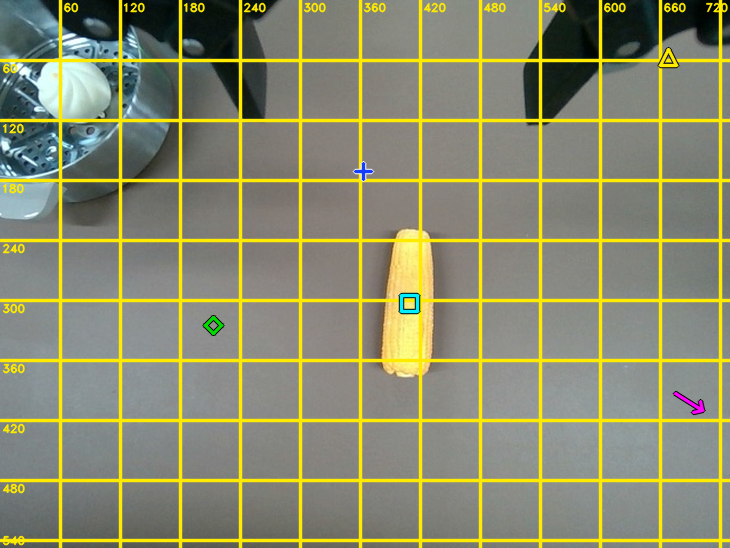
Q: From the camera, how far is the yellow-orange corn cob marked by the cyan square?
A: 0.446 m
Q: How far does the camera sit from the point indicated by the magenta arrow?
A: 0.453 m
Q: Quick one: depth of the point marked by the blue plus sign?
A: 0.524 m
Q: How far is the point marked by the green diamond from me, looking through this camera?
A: 0.500 m
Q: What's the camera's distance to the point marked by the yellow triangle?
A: 0.529 m
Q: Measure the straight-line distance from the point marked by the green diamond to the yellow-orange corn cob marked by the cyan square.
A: 0.225 m
